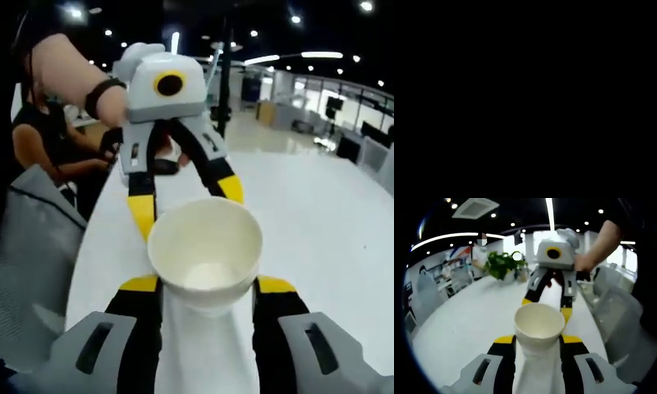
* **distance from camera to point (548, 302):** 432 millimetres.
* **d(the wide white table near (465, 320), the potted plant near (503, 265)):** 462 millimetres.
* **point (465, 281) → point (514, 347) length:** 2471 millimetres.
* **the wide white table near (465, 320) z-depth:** 320 millimetres.
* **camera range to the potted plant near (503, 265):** 591 millimetres.
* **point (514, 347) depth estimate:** 84 millimetres.
